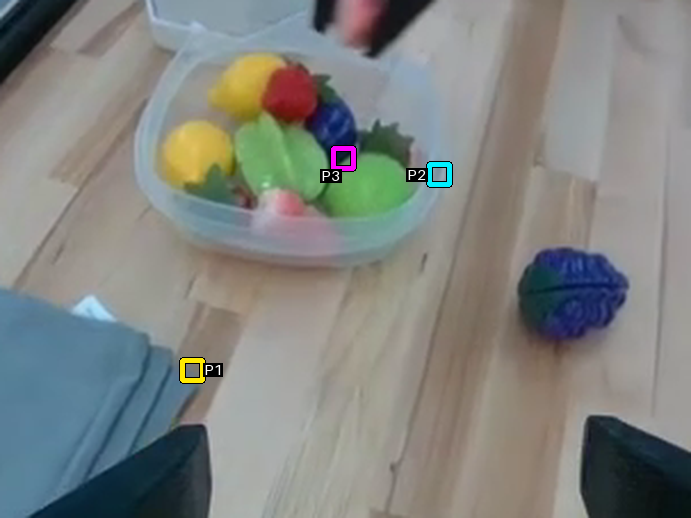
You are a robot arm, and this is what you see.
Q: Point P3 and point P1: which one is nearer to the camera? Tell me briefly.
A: Should be point P1.
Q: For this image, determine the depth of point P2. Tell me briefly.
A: The depth is 43.4 cm.
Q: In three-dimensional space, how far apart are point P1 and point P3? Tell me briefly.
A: ~16.2 cm
